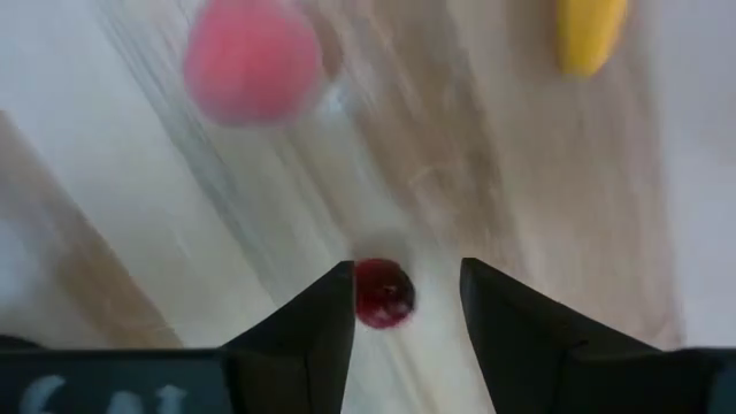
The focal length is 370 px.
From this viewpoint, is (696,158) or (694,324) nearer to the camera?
(696,158)

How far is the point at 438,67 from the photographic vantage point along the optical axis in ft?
0.326

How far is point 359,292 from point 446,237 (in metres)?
0.033

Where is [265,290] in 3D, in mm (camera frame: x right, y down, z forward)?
(-38, 28, 133)

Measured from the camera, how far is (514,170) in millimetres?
109

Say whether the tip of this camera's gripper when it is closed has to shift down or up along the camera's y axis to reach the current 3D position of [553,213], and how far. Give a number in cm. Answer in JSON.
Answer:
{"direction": "up", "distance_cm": 1.8}

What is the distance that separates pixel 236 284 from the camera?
0.132m

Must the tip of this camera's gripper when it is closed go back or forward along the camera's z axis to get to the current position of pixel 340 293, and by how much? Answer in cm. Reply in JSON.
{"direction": "back", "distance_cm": 2.8}

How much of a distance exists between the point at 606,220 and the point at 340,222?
0.270 ft

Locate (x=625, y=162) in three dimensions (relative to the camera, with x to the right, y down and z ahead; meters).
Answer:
(0.073, -0.014, 0.106)

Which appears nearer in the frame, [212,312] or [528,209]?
[528,209]

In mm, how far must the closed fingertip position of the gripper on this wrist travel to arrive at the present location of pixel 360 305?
19

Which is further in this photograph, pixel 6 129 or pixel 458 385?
pixel 458 385

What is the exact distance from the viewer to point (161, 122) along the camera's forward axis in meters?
0.111

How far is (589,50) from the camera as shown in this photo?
0.294 ft

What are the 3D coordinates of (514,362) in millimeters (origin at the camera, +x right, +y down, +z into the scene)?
(28, 30, 73)

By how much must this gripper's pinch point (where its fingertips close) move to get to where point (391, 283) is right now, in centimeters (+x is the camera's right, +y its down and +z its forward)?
(-0.4, 0.4, 0.8)

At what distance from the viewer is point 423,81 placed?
101 mm

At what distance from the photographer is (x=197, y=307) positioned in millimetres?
138

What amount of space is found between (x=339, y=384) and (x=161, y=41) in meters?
0.101

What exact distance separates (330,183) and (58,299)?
0.119 m

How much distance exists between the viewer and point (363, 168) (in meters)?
0.112

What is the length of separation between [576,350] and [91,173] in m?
0.141

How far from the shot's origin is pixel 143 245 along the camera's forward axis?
12.9 cm

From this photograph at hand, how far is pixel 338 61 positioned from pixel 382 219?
0.048 m
